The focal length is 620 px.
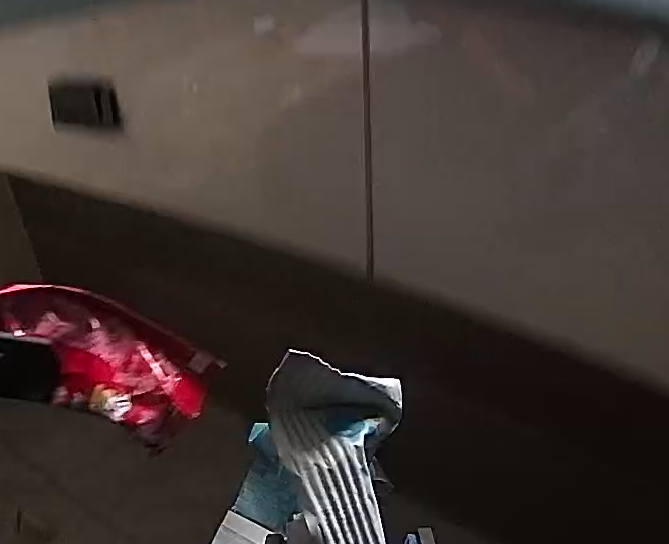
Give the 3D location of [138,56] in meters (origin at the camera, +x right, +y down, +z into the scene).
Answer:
(-0.112, -0.130, 0.336)

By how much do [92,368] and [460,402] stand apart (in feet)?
1.941

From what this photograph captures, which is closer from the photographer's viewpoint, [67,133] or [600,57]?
[600,57]

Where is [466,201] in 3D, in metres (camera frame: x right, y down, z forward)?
(0.057, -0.032, 0.266)

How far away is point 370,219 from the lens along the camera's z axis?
30.4 centimetres

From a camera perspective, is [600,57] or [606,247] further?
[606,247]

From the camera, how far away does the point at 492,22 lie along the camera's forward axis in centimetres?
21.7

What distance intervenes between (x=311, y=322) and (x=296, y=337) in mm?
45

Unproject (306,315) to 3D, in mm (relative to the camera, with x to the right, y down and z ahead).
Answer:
(-35, 55, 789)

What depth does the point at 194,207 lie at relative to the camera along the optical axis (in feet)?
1.236

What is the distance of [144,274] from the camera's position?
97.7 centimetres

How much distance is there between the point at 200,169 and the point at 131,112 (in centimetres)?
6.2

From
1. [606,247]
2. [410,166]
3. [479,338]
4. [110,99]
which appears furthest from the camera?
[479,338]

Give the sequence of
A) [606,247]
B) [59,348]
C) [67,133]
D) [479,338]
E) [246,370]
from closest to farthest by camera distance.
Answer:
[59,348]
[606,247]
[67,133]
[479,338]
[246,370]

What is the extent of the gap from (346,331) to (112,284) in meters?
0.517

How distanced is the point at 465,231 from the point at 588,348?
0.252 ft

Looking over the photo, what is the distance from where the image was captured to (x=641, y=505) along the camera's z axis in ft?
1.974

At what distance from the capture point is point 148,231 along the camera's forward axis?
2.983 ft

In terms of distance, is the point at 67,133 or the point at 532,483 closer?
the point at 67,133

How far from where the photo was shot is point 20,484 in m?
0.932

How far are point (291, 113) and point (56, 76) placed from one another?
8.03 inches

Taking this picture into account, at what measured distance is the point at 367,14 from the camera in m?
0.245

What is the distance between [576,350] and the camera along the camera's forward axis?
0.885 feet
